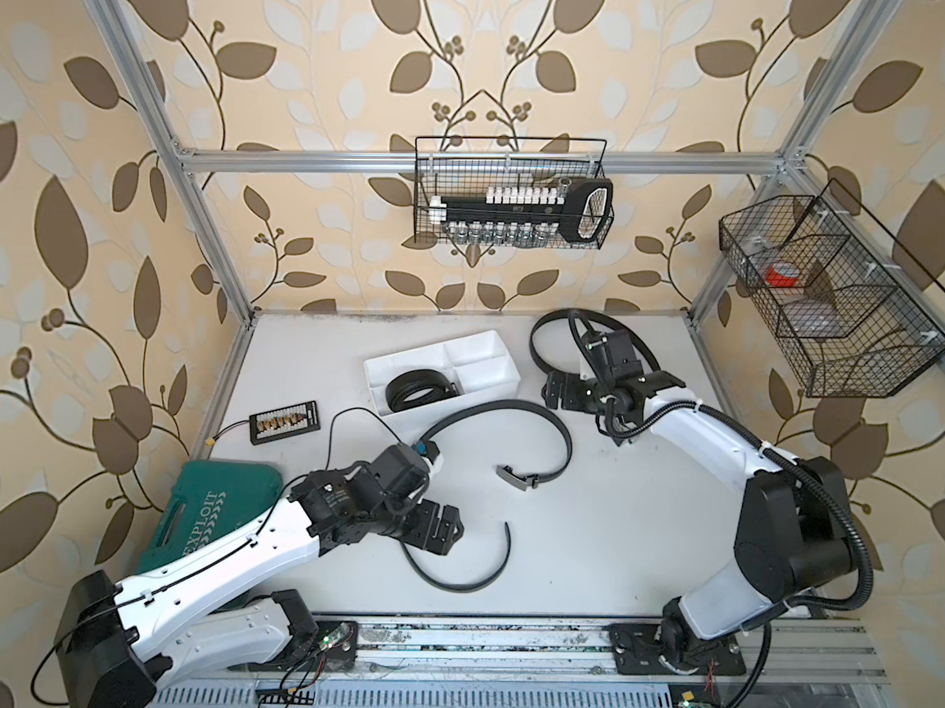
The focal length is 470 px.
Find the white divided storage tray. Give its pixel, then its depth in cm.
(479, 363), 104.5 cm
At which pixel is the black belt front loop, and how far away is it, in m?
(401, 391), 0.952 m
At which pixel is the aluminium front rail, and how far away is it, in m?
(346, 652), 0.745 m
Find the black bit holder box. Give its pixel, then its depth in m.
(287, 421), 1.003 m
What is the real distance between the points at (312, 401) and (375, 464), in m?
0.499
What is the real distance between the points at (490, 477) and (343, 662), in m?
0.403
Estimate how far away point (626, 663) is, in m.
0.739
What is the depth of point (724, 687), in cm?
73.4
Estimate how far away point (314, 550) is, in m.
0.513
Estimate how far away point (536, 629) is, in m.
0.782
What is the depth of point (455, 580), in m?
0.814
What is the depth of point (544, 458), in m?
0.985
